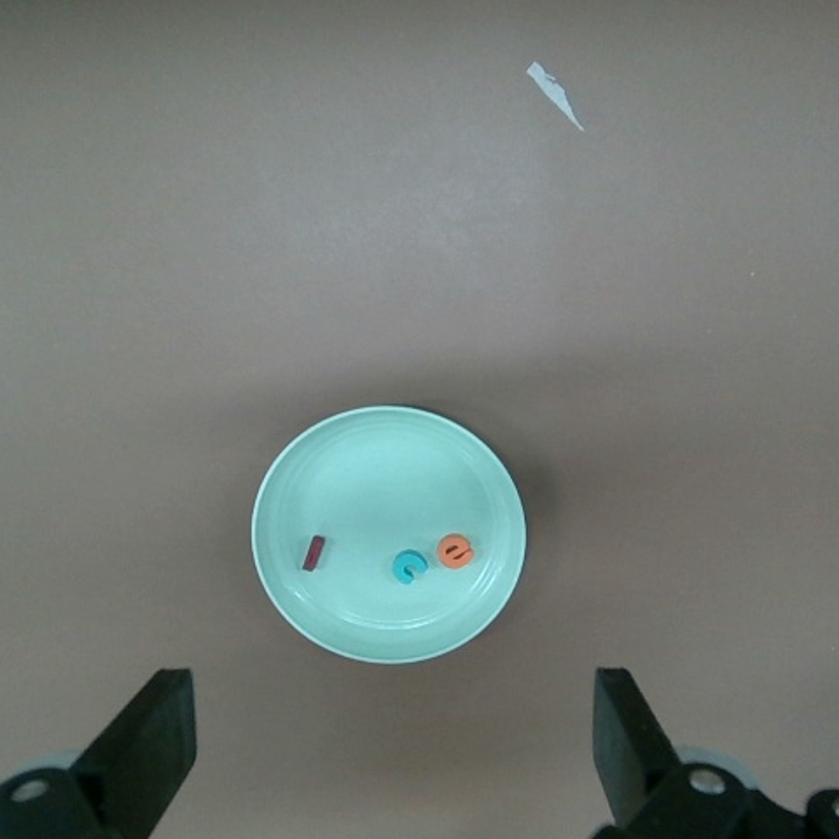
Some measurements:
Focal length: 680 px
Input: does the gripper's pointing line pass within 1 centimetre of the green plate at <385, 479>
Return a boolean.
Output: false
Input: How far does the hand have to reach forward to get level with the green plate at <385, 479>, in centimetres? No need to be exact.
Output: 33 centimetres
